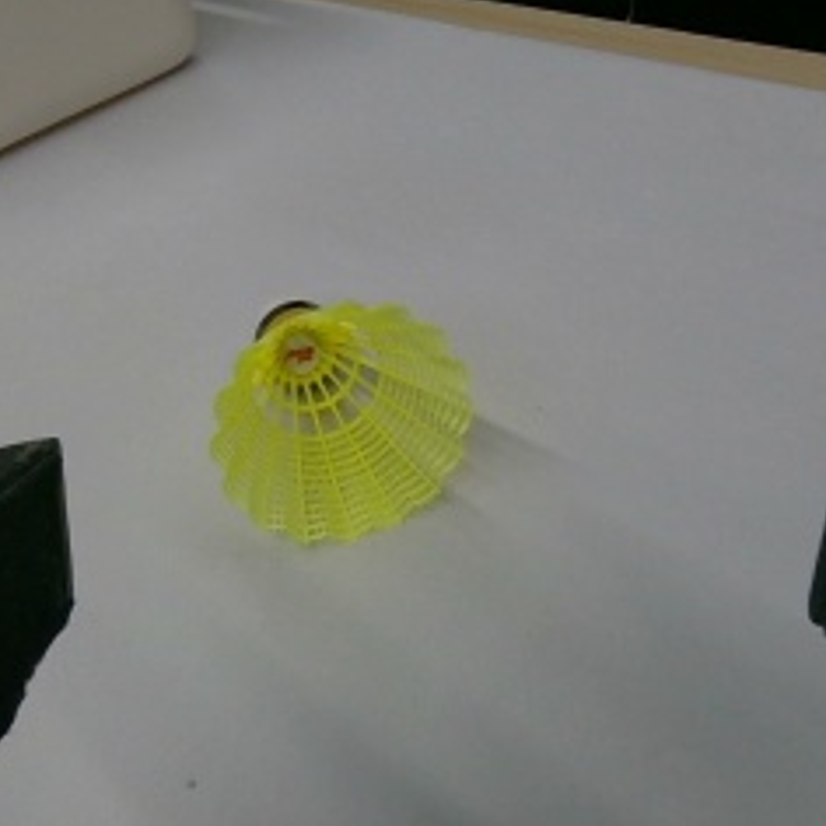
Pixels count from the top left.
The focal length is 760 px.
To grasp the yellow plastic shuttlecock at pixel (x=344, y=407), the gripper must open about 6.3 cm.
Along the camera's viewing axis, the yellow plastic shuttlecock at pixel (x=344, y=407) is 22.4 cm out.
